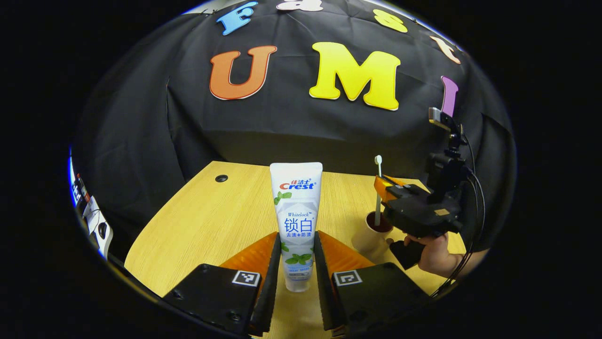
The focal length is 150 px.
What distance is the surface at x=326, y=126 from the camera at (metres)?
Approx. 0.53m.
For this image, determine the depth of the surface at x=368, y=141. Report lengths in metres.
Approx. 0.54m.
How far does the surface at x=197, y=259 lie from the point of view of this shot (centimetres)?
Approx. 24cm.
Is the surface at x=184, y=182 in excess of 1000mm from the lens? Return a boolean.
False
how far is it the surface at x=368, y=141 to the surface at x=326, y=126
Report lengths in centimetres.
Approx. 18cm.
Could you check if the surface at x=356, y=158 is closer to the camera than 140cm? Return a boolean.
True
